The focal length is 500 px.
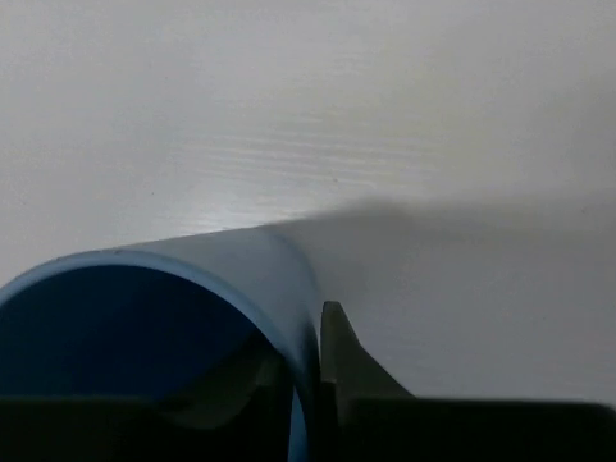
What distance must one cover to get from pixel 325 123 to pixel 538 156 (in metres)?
0.090

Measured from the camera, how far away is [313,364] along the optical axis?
0.115 metres

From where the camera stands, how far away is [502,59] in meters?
0.202

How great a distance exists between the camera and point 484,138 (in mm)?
204

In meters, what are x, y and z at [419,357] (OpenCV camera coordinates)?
(0.048, 0.055, 0.214)

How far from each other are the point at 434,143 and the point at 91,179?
17.4cm

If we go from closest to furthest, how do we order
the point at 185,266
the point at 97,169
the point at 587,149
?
the point at 185,266 < the point at 587,149 < the point at 97,169

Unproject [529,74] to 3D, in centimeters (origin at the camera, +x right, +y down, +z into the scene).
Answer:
(8.9, -6.3, 19.9)

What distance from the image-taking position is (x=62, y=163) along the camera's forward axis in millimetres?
270

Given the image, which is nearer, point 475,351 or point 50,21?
point 475,351

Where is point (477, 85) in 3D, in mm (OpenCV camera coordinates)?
(70, -60, 205)

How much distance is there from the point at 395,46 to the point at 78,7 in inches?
6.56

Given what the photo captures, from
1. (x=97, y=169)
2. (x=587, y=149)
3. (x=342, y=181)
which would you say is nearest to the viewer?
(x=587, y=149)

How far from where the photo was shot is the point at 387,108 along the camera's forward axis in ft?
0.710

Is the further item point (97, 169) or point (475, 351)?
point (97, 169)

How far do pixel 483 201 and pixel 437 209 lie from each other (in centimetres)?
1.9

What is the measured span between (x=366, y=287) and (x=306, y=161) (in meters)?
0.062

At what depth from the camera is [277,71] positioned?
0.232 m

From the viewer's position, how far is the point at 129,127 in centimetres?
25.7

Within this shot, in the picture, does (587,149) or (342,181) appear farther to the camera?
(342,181)

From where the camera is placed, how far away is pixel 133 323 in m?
0.168

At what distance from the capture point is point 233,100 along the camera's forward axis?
0.783ft

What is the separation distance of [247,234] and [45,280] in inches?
4.16
